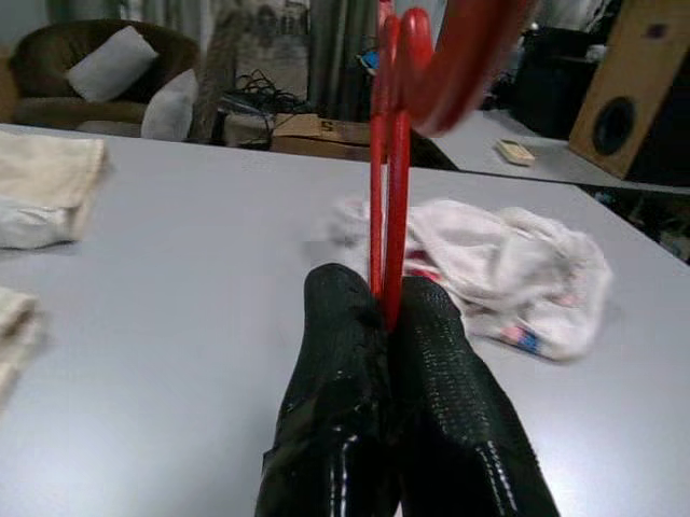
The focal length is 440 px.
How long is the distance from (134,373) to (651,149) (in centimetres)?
93.0

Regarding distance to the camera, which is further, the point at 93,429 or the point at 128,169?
the point at 128,169

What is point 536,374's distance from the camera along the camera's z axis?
343 millimetres

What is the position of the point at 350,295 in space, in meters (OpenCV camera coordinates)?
(0.001, 0.007, 0.078)

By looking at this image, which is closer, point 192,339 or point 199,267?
point 192,339

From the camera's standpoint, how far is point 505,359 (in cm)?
35.2

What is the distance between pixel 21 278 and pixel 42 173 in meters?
0.19

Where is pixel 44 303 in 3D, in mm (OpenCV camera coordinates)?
(-231, 36, 334)

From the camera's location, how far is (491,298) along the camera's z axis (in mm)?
368

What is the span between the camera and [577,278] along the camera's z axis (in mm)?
411

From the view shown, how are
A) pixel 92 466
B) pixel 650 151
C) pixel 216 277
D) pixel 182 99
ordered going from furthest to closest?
pixel 182 99 > pixel 650 151 > pixel 216 277 > pixel 92 466

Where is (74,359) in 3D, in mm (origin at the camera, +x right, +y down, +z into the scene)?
(-181, 69, 292)

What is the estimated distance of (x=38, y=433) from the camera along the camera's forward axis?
0.806ft

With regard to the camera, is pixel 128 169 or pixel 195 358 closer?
pixel 195 358

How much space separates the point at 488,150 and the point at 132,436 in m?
0.84

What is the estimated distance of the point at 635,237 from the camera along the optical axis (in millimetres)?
617

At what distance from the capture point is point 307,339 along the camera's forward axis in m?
0.07

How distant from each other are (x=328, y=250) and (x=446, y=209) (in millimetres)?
128

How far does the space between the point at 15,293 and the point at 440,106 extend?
35.1cm

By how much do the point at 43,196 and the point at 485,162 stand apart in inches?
27.71

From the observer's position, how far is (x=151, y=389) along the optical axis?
27.9cm

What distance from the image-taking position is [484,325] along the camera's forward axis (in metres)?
0.37

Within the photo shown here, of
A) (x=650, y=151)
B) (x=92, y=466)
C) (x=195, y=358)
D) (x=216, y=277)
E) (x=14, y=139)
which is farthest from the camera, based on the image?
(x=650, y=151)
